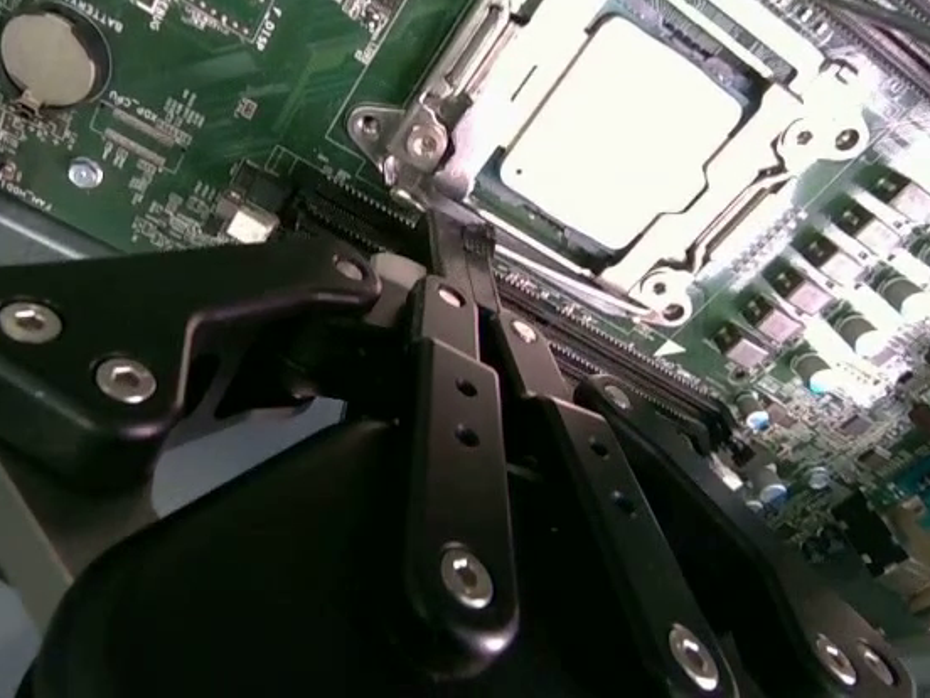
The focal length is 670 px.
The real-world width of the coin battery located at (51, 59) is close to 23 millimeters.
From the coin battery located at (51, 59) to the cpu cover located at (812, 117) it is 165 millimeters.
